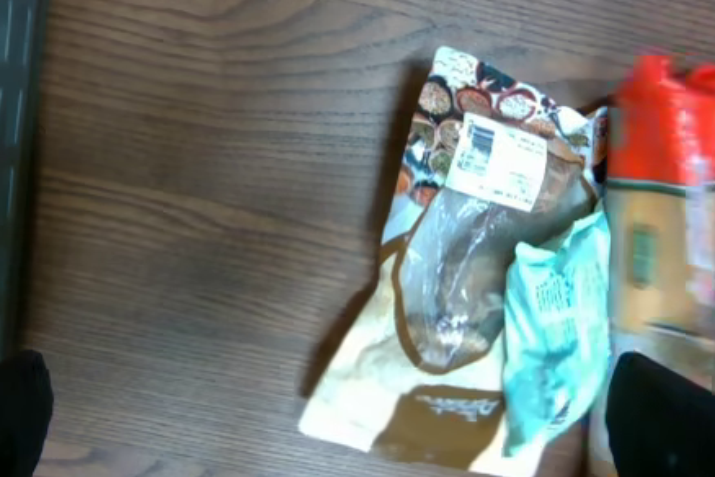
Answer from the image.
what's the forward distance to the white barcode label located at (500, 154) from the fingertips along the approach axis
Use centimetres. 18.6 centimeters.
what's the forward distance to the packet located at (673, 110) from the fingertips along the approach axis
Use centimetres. 17.9 centimeters.
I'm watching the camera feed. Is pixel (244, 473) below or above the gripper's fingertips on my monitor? Below.
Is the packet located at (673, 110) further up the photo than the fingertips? Yes.
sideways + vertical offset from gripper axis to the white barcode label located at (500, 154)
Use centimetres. 9.3 centimeters right, 3.0 centimeters down.
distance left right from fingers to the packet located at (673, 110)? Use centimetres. 17.2 centimeters right.
